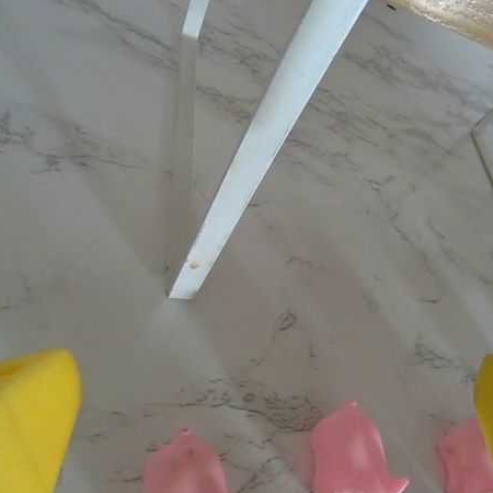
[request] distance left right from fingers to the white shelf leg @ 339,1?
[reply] 12 mm to the right, approximately.
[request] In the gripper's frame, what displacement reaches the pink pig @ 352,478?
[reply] Shift 29 mm to the right, 90 mm down and 32 mm forward.
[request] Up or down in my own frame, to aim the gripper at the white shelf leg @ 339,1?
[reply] Shift up.
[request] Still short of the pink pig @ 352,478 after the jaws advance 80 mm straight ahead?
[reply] no
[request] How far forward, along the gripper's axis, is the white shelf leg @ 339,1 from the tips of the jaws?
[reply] Still 34 mm.
